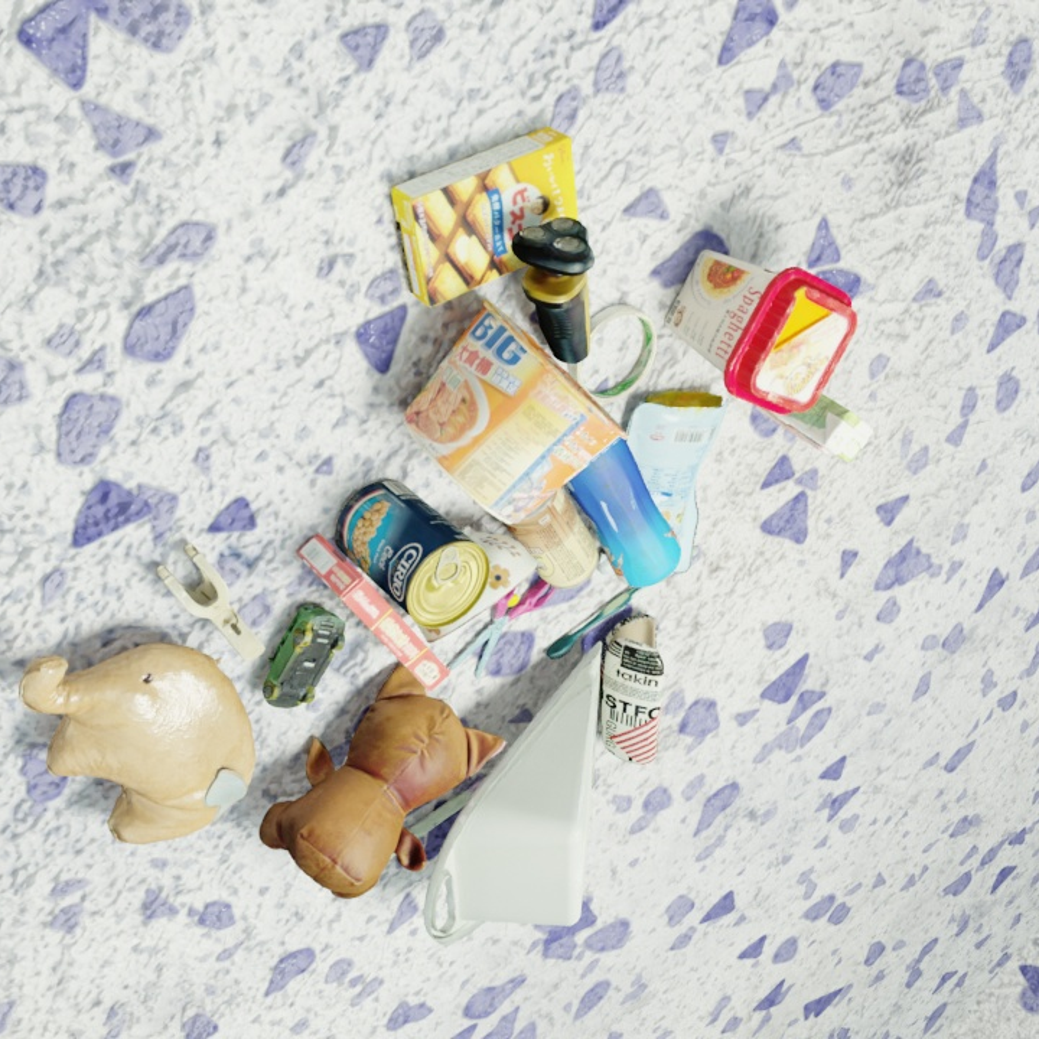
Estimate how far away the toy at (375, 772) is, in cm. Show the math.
Endpoints: (445, 702), (315, 882)
Physical size ≈ 19.2 cm
Size in the image = √((445 - 315)² + (882 - 702)²) = 222 px
Focal length ≈ 1320 px
Distance = focal length · physical size / size in the image = 1320 · 19.2 / 222 = 114.2 cm
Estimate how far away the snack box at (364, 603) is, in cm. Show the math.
Endpoints: (306, 540), (444, 681)
Physical size ≈ 15.9 cm
Size in the image = √((444 - 306)² + (681 - 540)²) = 197 px
Distance = focal length · physical size / size in the image = 1320 · 15.9 / 197 = 106.5 cm
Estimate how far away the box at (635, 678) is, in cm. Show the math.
Endpoints: (635, 613), (630, 761)
Physical size ≈ 15.1 cm
Size in the image = √((635 - 630)² + (761 - 613)²) = 148 px
Distance = focal length · physical size / size in the image = 1320 · 15.1 / 148 = 134.7 cm
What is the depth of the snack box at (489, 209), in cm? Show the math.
Endpoints: (402, 251), (574, 182)
Physical size ≈ 13.5 cm
Size in the image = √((574 - 402)² + (251 - 182)²) = 185 px
Distance = focal length · physical size / size in the image = 1320 · 13.5 / 185 = 96.3 cm
